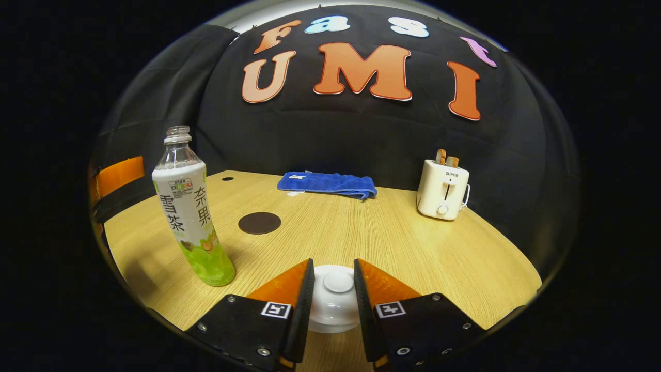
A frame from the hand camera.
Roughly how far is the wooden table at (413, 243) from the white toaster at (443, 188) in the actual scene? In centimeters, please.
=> I get 18.4 centimeters.
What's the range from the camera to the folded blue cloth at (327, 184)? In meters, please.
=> About 0.551 meters from the camera.
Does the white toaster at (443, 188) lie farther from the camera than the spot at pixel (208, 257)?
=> Yes.
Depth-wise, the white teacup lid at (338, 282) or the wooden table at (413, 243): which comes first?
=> It looks like the white teacup lid is nearer.
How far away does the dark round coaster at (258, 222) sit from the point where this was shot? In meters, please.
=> I'd say 0.307 meters.
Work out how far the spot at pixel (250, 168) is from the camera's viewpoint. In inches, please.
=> Its depth is about 28.2 inches.
